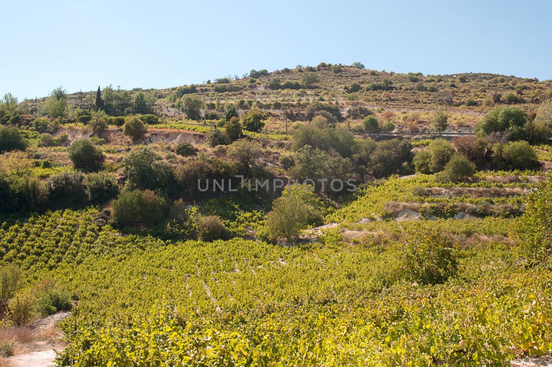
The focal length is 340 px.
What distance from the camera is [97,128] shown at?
45594 mm

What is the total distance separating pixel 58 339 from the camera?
426 inches

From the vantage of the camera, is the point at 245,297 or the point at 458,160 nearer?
the point at 245,297

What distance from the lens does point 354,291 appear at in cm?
1412

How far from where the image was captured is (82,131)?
4703 centimetres

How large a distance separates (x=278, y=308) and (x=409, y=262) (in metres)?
6.35

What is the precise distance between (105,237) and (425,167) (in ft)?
105

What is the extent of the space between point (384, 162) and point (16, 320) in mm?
35940

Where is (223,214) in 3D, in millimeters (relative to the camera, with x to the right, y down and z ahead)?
(-4654, 2795, 29938)

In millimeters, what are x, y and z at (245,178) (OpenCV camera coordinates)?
(-3178, -539, 35000)

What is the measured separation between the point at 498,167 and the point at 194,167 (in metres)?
30.5

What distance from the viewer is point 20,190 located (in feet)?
88.4

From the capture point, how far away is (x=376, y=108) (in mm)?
67688

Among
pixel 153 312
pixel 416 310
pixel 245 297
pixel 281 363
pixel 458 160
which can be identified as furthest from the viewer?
pixel 458 160

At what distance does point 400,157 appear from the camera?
4006 cm

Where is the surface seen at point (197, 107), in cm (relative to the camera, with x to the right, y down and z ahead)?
(-1364, -1319, 5844)

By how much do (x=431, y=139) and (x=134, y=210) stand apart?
36194 mm

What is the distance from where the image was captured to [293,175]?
36.4 m

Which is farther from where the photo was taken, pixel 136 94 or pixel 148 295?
pixel 136 94

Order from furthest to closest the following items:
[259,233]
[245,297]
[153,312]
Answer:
[259,233]
[245,297]
[153,312]

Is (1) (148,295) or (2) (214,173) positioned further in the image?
(2) (214,173)

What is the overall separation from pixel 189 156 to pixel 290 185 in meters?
11.9

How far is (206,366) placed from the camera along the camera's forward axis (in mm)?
6984
